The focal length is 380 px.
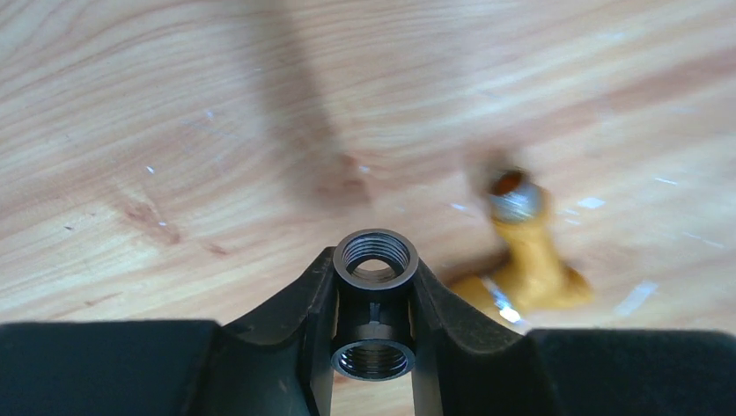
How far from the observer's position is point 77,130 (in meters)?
0.139

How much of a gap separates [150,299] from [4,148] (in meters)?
0.092

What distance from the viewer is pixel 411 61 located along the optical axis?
136mm

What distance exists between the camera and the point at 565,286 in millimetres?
202

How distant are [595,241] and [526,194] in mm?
88

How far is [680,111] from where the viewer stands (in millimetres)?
161

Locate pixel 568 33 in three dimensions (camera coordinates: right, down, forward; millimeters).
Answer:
(73, -63, 136)

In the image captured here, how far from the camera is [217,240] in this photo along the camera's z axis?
0.178 metres

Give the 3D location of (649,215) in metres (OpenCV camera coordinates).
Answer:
(0.152, 0.004, 0.199)

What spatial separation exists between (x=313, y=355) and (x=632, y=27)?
157 millimetres

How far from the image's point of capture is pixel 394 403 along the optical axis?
302 mm

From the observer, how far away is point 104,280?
0.186 metres

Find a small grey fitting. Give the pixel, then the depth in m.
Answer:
[376,305], 0.114 m

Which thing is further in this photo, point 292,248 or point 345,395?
point 345,395

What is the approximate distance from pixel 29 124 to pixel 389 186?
135mm

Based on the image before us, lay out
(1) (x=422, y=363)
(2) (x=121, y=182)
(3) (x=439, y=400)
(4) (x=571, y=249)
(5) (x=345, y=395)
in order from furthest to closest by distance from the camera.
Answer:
(5) (x=345, y=395) → (4) (x=571, y=249) → (2) (x=121, y=182) → (1) (x=422, y=363) → (3) (x=439, y=400)

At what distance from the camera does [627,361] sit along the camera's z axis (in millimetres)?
32

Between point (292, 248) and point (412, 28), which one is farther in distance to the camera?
point (292, 248)
